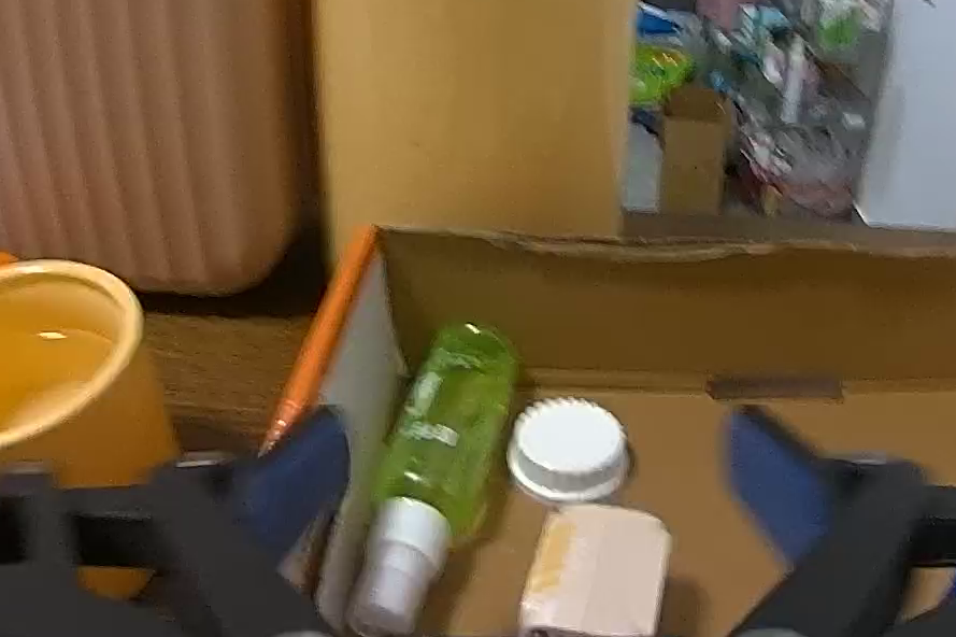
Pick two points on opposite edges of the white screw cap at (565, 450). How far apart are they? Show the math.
Real size ≈ 3.9 cm
Endpoints: (509, 450), (626, 450)
Apparent size = 626 - 509 = 117 px
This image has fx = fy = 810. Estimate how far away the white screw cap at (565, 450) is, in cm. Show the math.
Depth = focal length * real size / apparent size = 810 * 3.9 / 117 = 27.0 cm
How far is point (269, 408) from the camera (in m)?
0.297
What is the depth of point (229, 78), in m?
0.291
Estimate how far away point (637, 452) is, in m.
0.284
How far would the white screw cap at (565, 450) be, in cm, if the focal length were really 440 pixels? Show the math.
Depth = focal length * real size / apparent size = 440 * 3.9 / 117 = 14.7 cm
